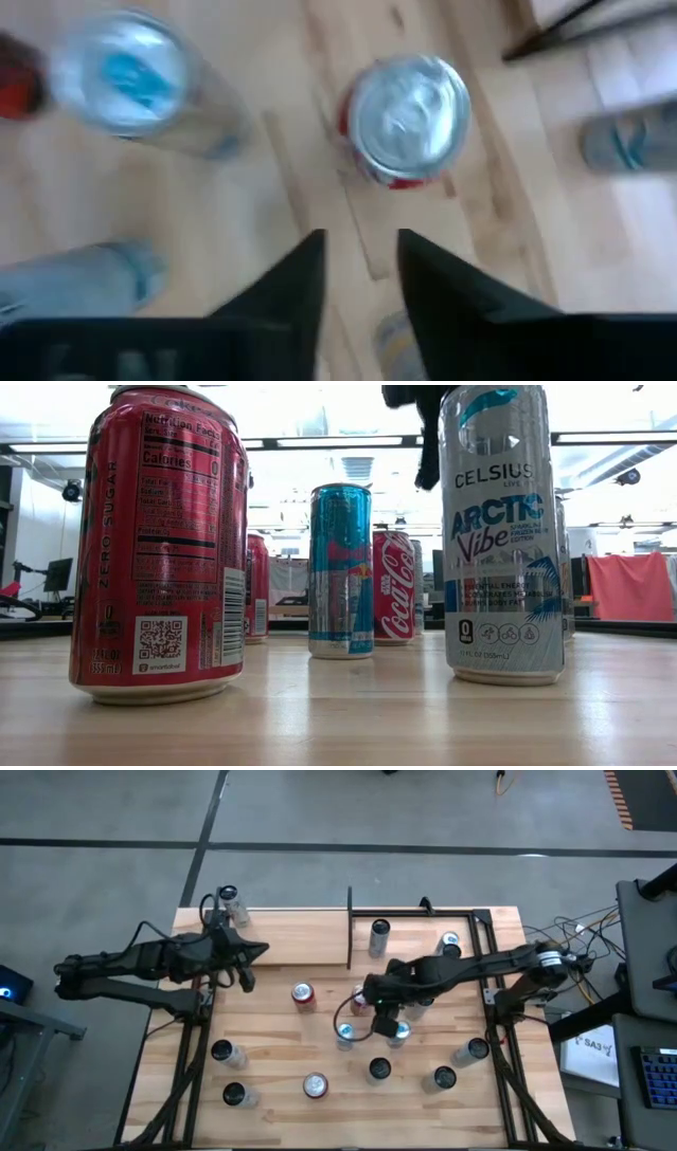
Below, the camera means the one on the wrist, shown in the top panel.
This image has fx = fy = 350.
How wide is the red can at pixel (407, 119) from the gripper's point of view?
57 mm

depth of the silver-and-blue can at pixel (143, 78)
140 mm

